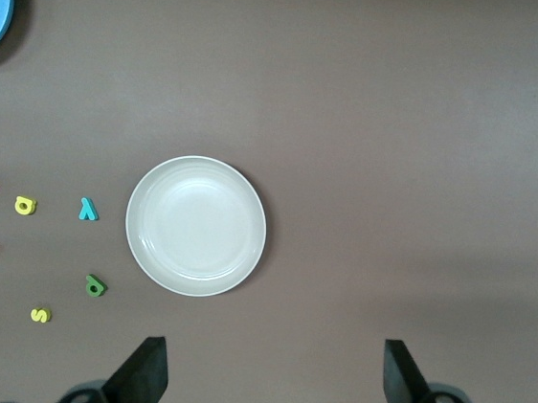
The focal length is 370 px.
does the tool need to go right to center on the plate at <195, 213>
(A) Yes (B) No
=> B
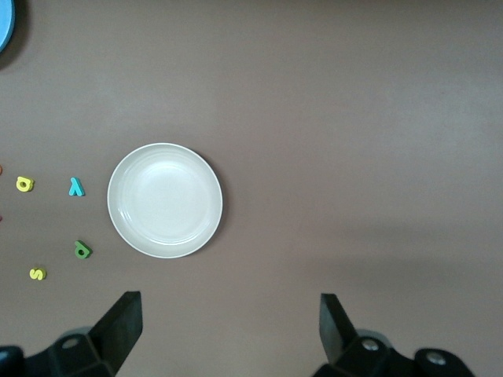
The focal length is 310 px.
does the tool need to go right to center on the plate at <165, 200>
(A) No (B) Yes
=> A
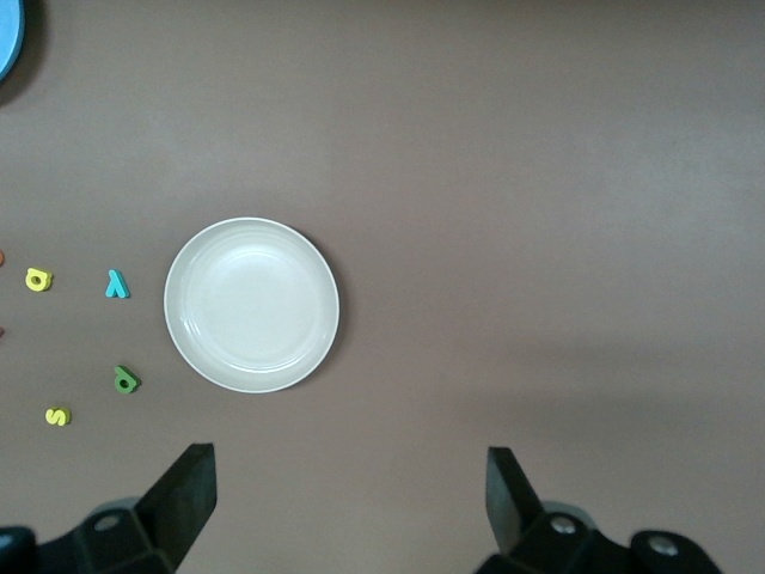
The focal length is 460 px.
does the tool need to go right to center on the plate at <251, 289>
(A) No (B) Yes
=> A
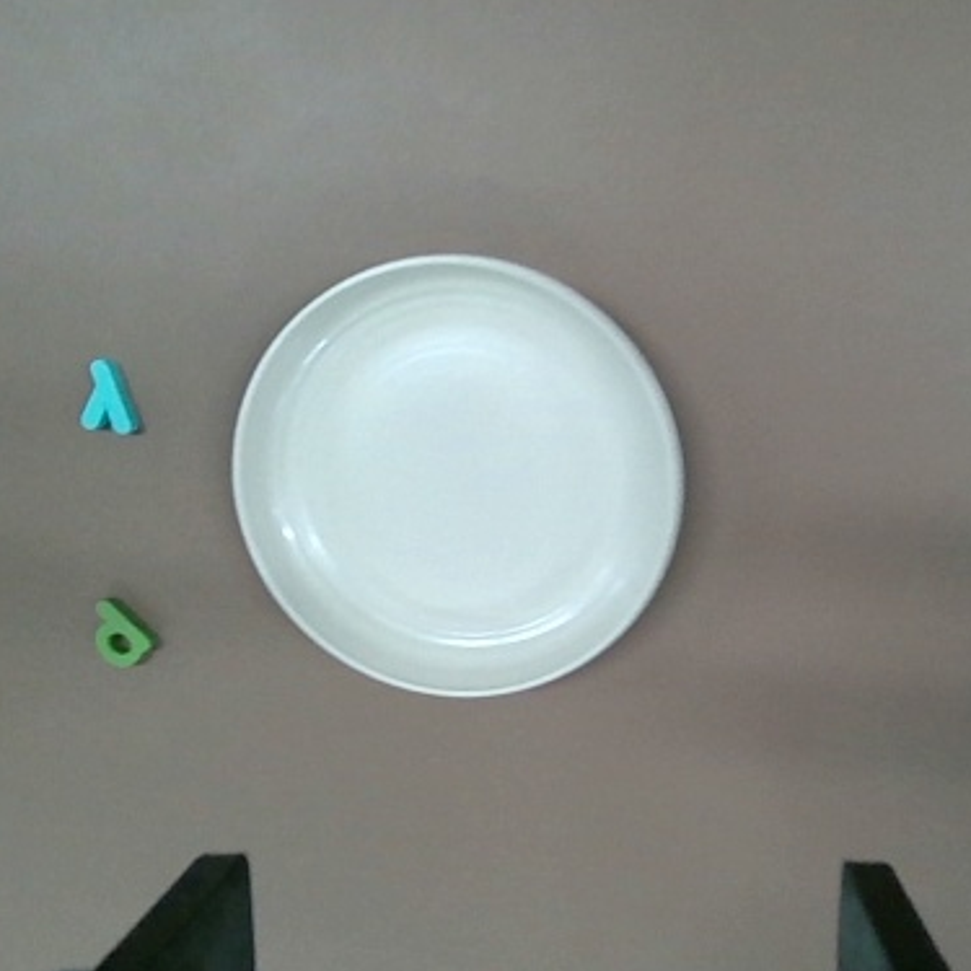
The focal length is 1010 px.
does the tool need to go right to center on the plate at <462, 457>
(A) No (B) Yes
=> A
